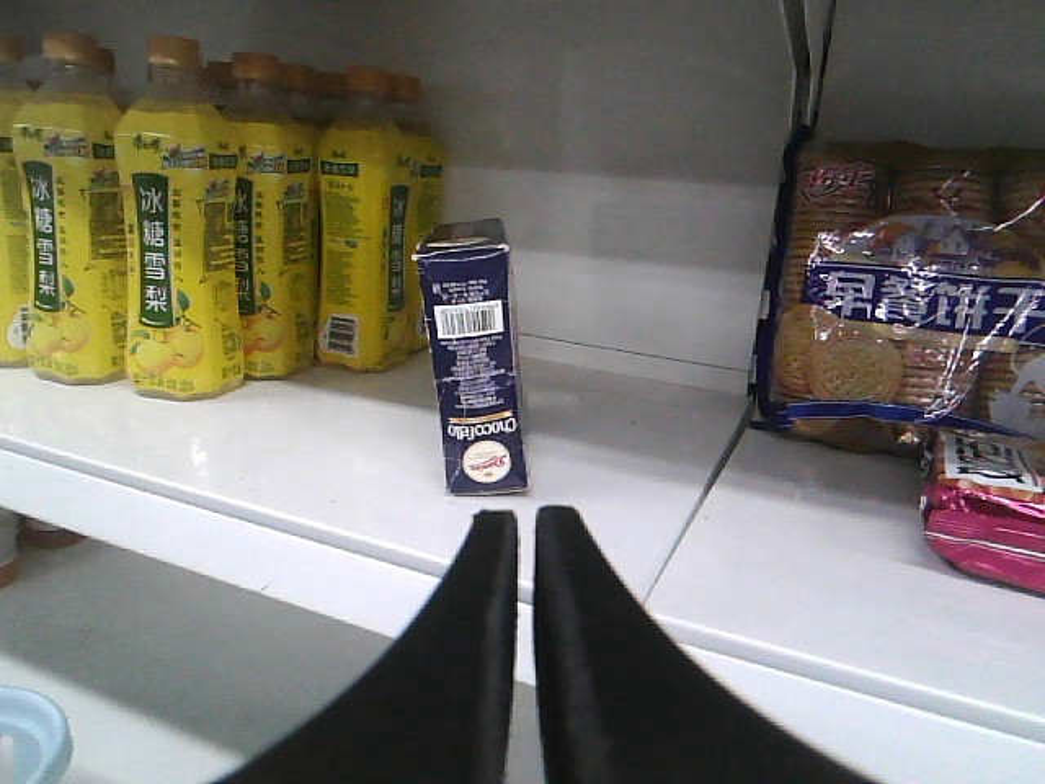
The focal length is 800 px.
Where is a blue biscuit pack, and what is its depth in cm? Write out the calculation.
Pixel: (462, 260)
Edges: (433, 361), (515, 354)
Span in the image = √((515 − 433)² + (361 − 354)²) = 82 px
Actual span ≈ 3.8 cm
Depth = focal length × actual span / span in the image = 800 × 3.8 / 82 = 37.1 cm
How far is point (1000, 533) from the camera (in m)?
0.320
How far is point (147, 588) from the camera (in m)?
0.850
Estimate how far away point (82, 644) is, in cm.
75.8
